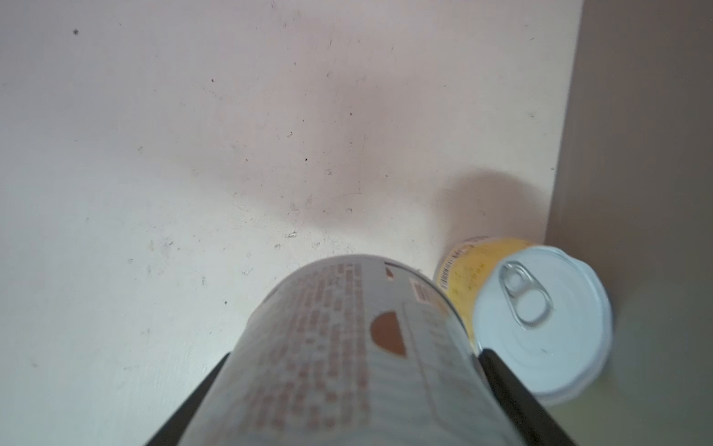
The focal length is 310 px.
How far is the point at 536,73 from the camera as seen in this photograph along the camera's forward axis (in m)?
0.222

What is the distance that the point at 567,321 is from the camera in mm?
164

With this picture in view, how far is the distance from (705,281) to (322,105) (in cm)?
21.2

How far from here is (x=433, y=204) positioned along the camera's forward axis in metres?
0.218

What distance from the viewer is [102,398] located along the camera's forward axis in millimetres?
203

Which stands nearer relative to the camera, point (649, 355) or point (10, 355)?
point (649, 355)

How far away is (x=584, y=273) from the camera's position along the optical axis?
0.163 metres

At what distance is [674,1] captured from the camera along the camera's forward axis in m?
0.159

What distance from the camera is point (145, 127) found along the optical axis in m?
0.199

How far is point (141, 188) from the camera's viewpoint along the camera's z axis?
20.0 cm

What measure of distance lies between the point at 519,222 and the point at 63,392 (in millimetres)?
322

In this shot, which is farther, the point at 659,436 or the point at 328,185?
the point at 328,185

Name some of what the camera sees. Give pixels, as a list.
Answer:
- pale blue tin (338, 308)

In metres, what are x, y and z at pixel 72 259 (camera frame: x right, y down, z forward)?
(-0.184, 0.021, 0.198)

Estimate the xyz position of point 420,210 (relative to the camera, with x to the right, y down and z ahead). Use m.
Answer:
(0.045, -0.009, 0.217)

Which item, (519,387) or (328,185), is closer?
(519,387)

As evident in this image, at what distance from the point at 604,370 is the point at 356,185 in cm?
16.9

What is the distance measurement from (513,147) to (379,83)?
107 millimetres
